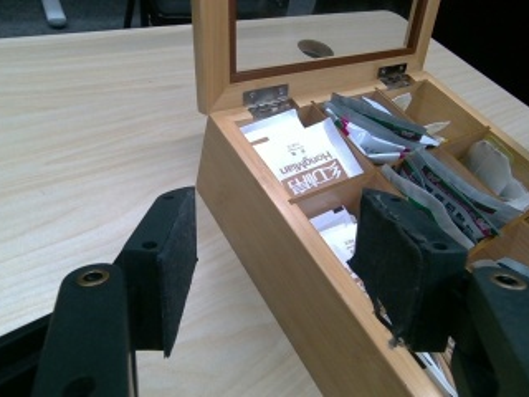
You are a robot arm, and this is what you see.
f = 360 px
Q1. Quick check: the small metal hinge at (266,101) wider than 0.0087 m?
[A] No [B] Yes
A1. [B] Yes

